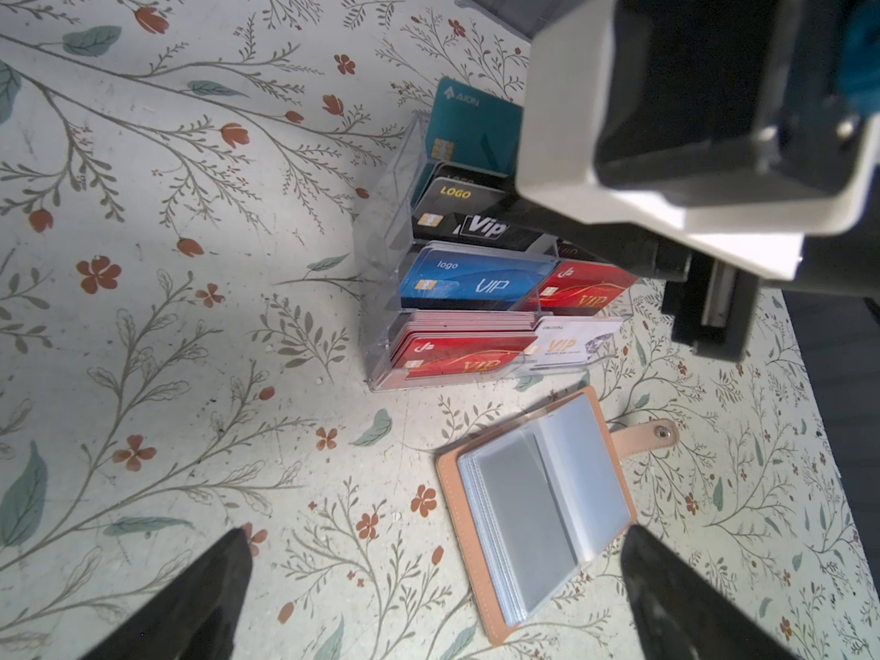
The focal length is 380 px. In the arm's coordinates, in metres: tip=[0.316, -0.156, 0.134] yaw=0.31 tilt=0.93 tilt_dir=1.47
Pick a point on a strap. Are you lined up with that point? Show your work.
Strap: at (651, 429)
Where the gripper would land if lowered vertically: (317, 517)
Gap right in the picture ≈ 0.258 m
Gap up in the picture ≈ 0.053 m
Picture right, in the arm's axes = (cos(yaw), sin(yaw)) = (cos(0.31), sin(0.31)) = (0.952, 0.305)
Picture up, in the arm's axes = (-sin(yaw), cos(yaw)) = (-0.305, 0.952)
Move = gap right · picture right + gap up · picture up = 0.258 · (0.952, 0.305) + 0.053 · (-0.305, 0.952) = (0.229, 0.129) m
New position = tip + move = (0.316, -0.156) + (0.229, 0.129) = (0.545, -0.027) m
Length of the move = √(0.229² + 0.129²) = 0.263 m
Lined up (within 0.02 m)? 0.263 ≥ 0.02, so no
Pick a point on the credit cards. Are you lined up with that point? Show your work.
Credit cards: at (476, 282)
Where the gripper would land if lowered vertically: (317, 517)
Gap right in the picture ≈ 0.064 m
Gap up in the picture ≈ 0.116 m
Picture right, in the arm's axes = (cos(yaw), sin(yaw)) = (cos(0.31), sin(0.31)) = (0.952, 0.305)
Picture up, in the arm's axes = (-sin(yaw), cos(yaw)) = (-0.305, 0.952)
Move = gap right · picture right + gap up · picture up = 0.064 · (0.952, 0.305) + 0.116 · (-0.305, 0.952) = (0.026, 0.130) m
New position = tip + move = (0.316, -0.156) + (0.026, 0.130) = (0.342, -0.026) m
Length of the move = √(0.026² + 0.130²) = 0.133 m
Lined up (within 0.02 m)? 0.133 ≥ 0.02, so no
